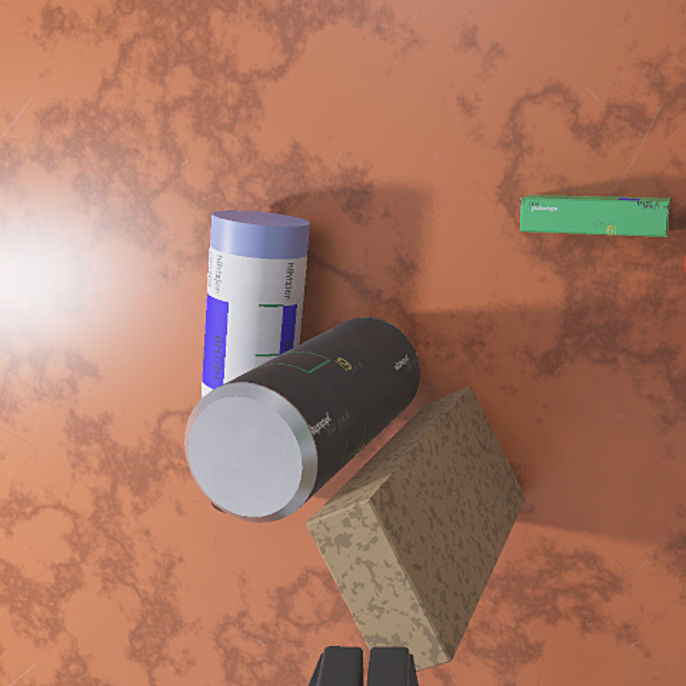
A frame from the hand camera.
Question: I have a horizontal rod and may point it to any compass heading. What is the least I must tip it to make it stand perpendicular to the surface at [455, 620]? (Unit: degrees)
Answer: 0 deg

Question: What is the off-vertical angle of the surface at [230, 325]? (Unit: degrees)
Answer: 89 deg

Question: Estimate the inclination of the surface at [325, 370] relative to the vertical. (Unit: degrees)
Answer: 0 deg

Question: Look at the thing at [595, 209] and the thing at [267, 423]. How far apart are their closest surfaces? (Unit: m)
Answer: 0.08 metres

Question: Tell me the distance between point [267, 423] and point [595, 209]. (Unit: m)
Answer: 0.16 metres

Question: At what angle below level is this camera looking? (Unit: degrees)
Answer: 65 deg

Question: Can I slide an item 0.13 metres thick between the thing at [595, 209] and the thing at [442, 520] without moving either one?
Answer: no

